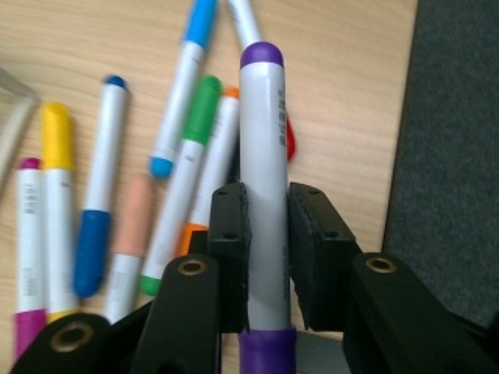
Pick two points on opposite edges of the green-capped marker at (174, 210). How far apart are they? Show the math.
Real size ≈ 13.2 cm
Opposite edges: (150, 293), (214, 76)
Size in pixels = sqrt((214 - 150)^2 + (293 - 76)^2) = 226 px
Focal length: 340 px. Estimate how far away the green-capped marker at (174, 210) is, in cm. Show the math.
Distance from the camera = focal length * real size / size in pixels = 340 * 13.2 / 226 = 19.9 cm
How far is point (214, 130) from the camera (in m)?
0.203
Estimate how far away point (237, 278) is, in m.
0.076
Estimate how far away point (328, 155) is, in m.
0.209
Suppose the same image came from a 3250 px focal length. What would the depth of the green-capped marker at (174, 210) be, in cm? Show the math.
Distance from the camera = focal length * real size / size in pixels = 3250 * 13.2 / 226 = 189.8 cm
